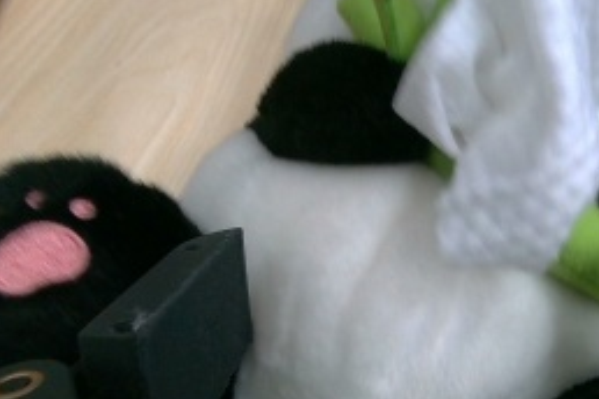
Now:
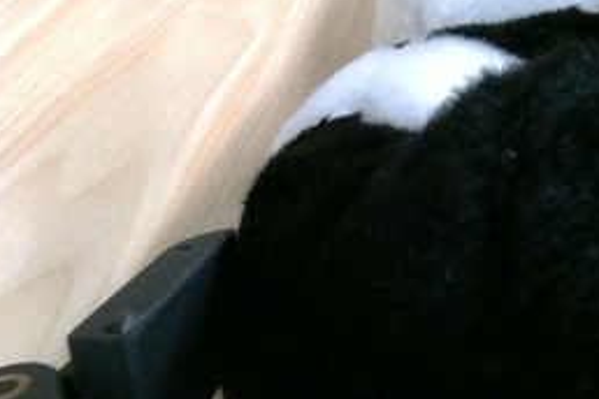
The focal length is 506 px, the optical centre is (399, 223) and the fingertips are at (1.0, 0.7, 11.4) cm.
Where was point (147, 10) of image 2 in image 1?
[77, 100]
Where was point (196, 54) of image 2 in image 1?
[122, 129]
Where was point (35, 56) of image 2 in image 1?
out of view
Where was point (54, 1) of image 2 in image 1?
out of view
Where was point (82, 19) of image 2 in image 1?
[21, 120]
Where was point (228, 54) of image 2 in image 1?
[151, 124]
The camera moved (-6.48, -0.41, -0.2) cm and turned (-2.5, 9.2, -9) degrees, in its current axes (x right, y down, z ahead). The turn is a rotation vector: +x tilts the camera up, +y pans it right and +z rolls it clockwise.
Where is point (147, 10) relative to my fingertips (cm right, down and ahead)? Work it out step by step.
Match in image 1: (77, 100)
Lens distortion: small
Corrected for the turn = (77, 100) rotated by (2.5, -9.2, 9) degrees = (-27, -4)
Parallax in x = -27 - 147 = -174 px
Pixels from centre = -27 - 399 = -426 px
Depth = (focal length × move right - pixels from centre × move ahead) / parallax = (506 × (-6.48) - (-426) × (-0.2)) / (-174) = (-3278.88 - 85.2) / (-174) = -3364.08 / (-174) = 19.3 cm
Right of the camera ≈ -9.7 cm
Down from the camera ≈ -8.3 cm
Offset = (right, down, depth) - fingertips = (-9.7, -8.3, 19.3) - (1.0, 0.7, 11.4) = (-10.7, -9.0, 7.9) cm
Between the fingers? no
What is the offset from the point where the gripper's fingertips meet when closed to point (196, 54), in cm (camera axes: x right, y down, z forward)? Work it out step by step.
Match in image 1: (122, 129)
Lens distortion: small
Corrected for the turn = (122, 129) rotated by (2.5, -9.2, 9) degrees = (24, 40)
Parallax in x = 24 - 196 = -172 px
Pixels from centre = 24 - 399 = -375 px
Depth = (focal length × move right - pixels from centre × move ahead) / parallax = (506 × (-6.48) - (-375) × (-0.2)) / (-172) = (-3278.88 - 75) / (-172) = -3353.88 / (-172) = 19.5 cm
Right of the camera = (x - centre x) × depth / focal length = (196 - 399) × 19.5 / 506 = -7.8 cm
Down from the camera = (y - centre y) × depth / focal length = (54 - 223) × 19.5 / 506 = -6.5 cm
Offset = (right, down, depth) - fingertips = (-7.8, -6.5, 19.5) - (1.0, 0.7, 11.4) = (-8.8, -7.2, 8.1) cm
Between the fingers? no
